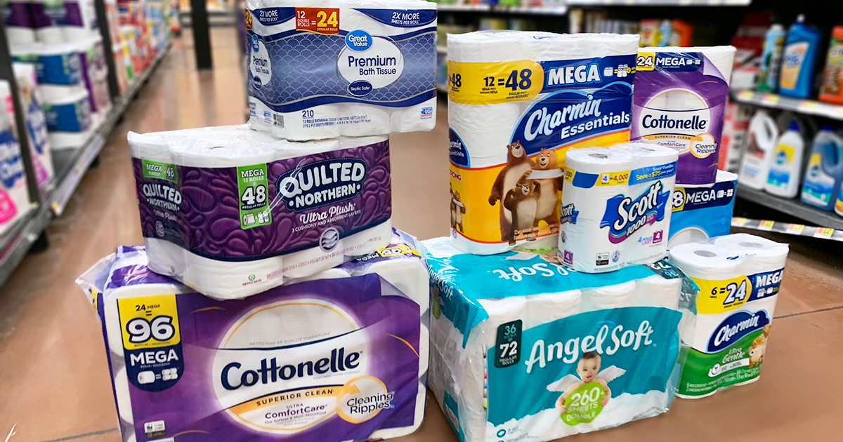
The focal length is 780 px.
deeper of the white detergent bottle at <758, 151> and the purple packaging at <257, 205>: white detergent bottle
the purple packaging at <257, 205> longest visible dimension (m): 0.4
